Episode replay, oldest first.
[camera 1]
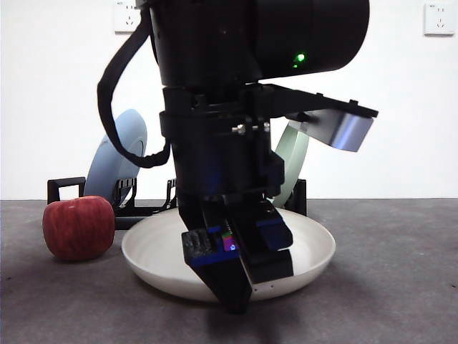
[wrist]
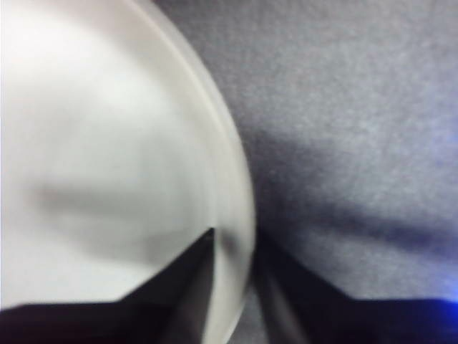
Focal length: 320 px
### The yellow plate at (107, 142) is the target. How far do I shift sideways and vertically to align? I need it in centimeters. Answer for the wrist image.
Left 5.4 centimeters and up 3.5 centimeters.

